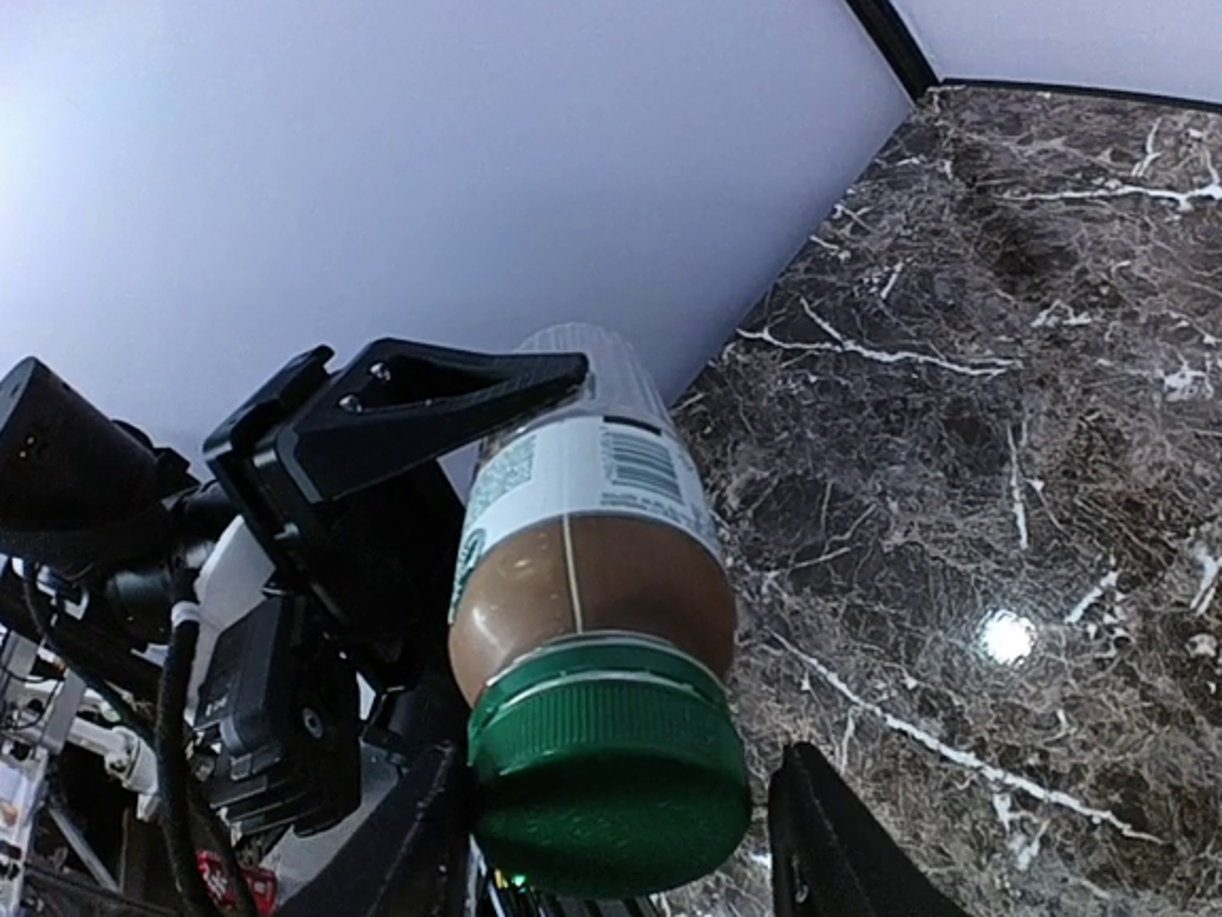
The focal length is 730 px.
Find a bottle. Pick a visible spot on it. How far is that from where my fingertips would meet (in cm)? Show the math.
Where the fingertips would meet: at (623, 778), depth ≈ 9.4 cm
Bottle: at (590, 639), depth ≈ 10.1 cm
Forward = object depth - fingertip depth = 10.1 - 9.4 = 0.7 cm
Right of the fingertips ≈ -0.5 cm
Down from the fingertips ≈ -1.9 cm
Distance = √(forward² + right² + down²) = √(0.7² + (-0.5)² + (-1.9)²) = 2.1 cm
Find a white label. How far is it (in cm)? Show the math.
Pixel: (590, 465)
Opposite edges: (466, 523), (699, 478)
Size in the image = √((699 - 466)² + (523 - 478)²) = 237 px
Physical size ≈ 4.9 cm
Depth = focal length · physical size / size in the image = 730 · 4.9 / 237 = 15.1 cm
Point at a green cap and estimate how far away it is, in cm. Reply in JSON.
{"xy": [605, 746], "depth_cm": 8.2}
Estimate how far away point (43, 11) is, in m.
0.382
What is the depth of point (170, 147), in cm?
47.1
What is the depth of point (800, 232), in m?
0.733
